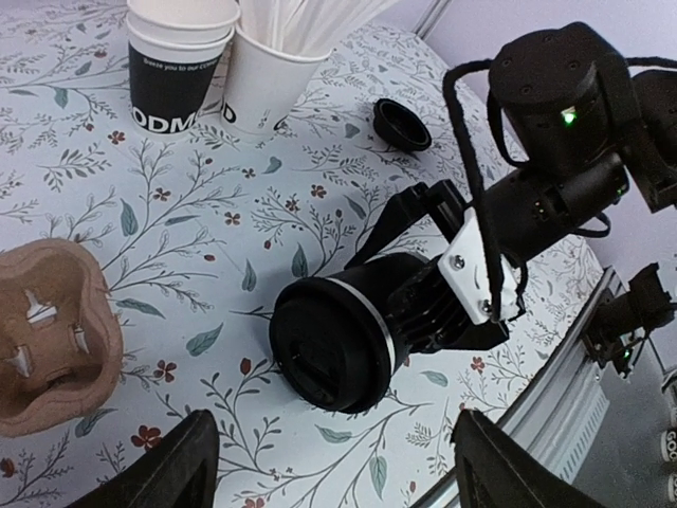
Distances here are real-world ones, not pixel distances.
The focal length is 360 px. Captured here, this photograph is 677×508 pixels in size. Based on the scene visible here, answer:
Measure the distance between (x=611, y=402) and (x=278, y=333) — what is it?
501mm

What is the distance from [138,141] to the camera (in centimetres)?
28.0

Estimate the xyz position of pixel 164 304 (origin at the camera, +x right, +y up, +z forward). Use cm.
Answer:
(-11.6, -3.8, 22.5)

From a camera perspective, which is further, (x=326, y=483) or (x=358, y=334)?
(x=326, y=483)

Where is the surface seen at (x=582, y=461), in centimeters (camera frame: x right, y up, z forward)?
(29.4, -25.3, 30.8)

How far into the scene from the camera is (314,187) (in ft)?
1.123

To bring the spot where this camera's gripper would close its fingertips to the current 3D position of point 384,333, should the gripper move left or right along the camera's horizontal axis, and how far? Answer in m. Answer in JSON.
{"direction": "right", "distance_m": 0.025}

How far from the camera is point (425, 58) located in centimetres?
69.5

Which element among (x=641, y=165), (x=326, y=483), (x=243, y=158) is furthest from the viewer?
(x=243, y=158)

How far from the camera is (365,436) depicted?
237mm

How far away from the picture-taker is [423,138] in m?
0.455

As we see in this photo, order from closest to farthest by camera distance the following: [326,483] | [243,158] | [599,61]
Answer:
[599,61]
[326,483]
[243,158]

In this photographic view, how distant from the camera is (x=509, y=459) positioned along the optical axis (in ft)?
0.208

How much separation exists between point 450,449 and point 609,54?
0.960 feet

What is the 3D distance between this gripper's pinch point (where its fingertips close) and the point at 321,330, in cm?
9.7

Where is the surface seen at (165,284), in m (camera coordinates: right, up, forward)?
(-0.119, -0.025, 0.233)

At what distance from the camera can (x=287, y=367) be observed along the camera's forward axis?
0.729ft

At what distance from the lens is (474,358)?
0.319 metres

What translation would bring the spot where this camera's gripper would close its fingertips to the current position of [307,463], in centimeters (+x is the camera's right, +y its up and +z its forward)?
(-1.9, -9.0, 11.7)

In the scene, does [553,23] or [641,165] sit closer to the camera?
[641,165]

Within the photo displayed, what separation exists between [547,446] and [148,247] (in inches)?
16.69

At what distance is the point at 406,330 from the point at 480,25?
2.749 feet

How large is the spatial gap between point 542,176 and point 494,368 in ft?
0.703

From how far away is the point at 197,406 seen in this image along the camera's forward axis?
201mm

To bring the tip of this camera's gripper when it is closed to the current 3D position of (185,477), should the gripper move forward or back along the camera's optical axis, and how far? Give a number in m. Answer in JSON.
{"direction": "back", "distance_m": 0.024}

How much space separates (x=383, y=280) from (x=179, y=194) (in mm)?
179

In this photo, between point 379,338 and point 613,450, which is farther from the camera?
point 613,450
